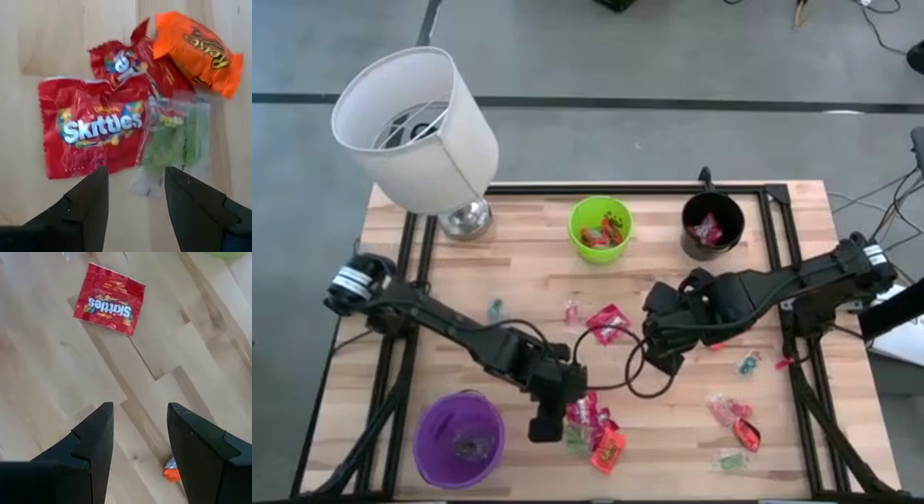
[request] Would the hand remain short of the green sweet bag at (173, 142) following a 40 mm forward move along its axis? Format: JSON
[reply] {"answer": true}
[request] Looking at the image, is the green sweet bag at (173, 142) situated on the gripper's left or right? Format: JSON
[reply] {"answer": "right"}
